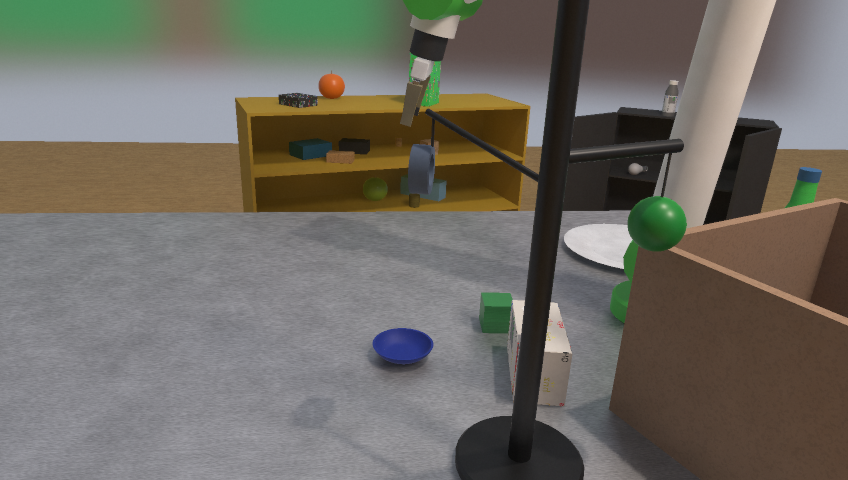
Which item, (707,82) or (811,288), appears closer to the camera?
(707,82)

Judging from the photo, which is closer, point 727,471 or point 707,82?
point 727,471

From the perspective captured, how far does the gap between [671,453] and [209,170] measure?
401.4 cm

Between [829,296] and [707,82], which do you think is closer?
[707,82]

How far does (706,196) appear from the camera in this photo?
82.3 centimetres

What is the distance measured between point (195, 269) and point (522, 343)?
687 mm

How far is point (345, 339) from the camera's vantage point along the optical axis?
0.832 m

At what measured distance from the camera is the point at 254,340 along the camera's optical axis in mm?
820

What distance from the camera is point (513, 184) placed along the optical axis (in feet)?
6.534

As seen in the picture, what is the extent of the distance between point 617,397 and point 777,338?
0.220 meters

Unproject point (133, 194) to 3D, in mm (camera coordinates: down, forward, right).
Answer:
(-276, 3579, -1765)

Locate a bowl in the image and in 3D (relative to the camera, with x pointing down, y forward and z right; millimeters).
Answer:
[402, 345], at (146, 815, -30)

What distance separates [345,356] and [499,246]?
0.494 meters

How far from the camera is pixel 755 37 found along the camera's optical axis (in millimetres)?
736

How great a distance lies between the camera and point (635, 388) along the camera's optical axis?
66.3 cm

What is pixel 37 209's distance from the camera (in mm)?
3263

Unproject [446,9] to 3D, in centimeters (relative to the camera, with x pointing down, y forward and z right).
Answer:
(-35.5, 90.8, 3.5)

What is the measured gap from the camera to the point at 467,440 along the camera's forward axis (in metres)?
0.624
